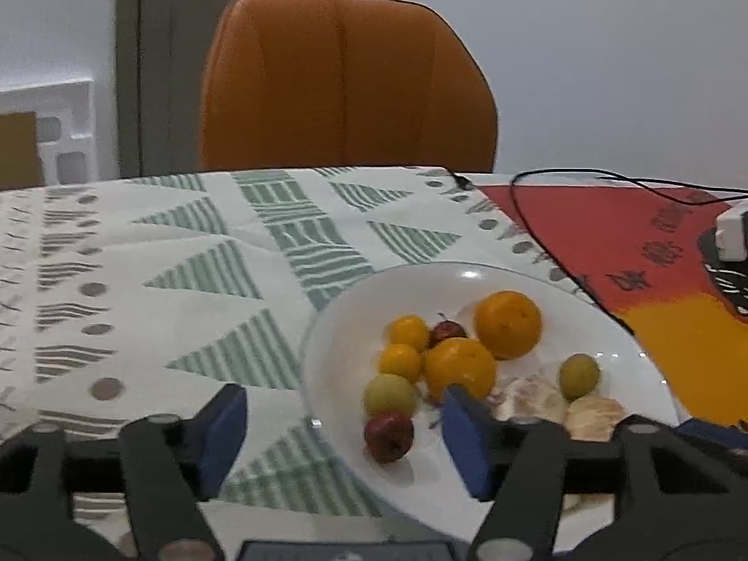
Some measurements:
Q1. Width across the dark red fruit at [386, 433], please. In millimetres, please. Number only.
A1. 23

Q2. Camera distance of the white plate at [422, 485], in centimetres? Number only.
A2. 23.9

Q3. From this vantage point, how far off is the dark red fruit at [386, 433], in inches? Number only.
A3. 9.4

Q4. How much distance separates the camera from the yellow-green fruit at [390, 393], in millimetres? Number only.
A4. 262

